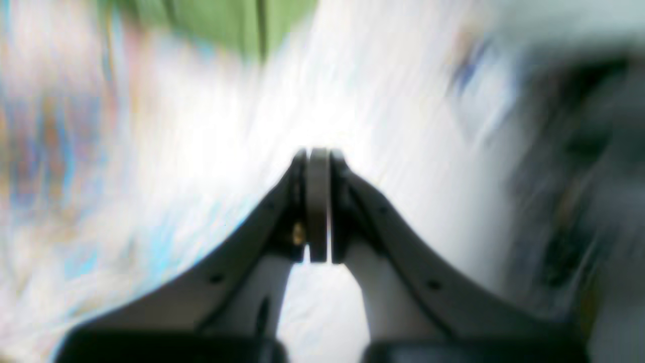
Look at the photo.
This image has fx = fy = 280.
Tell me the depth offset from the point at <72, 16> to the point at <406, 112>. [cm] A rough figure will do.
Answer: 25
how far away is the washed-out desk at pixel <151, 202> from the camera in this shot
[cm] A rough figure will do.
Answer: 22
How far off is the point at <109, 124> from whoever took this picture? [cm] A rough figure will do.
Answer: 20
